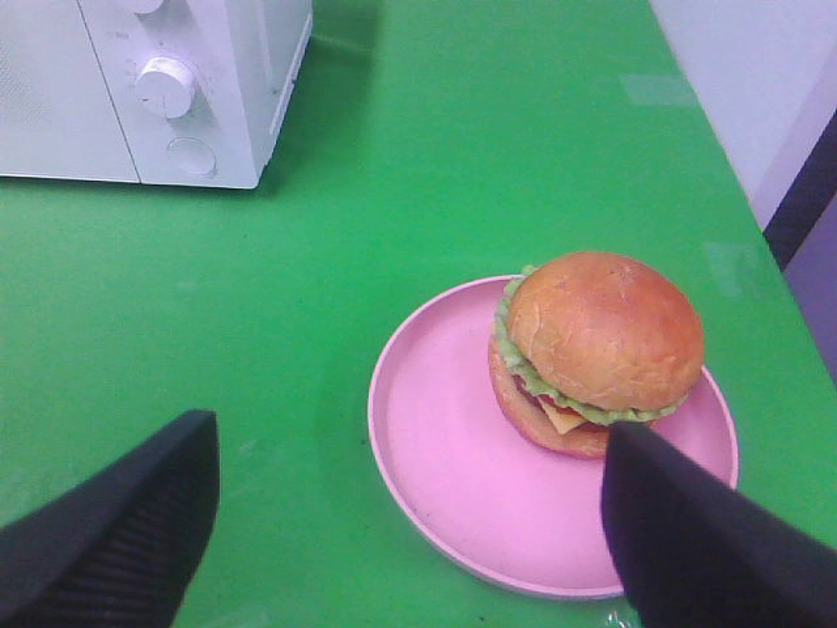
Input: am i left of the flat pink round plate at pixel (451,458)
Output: yes
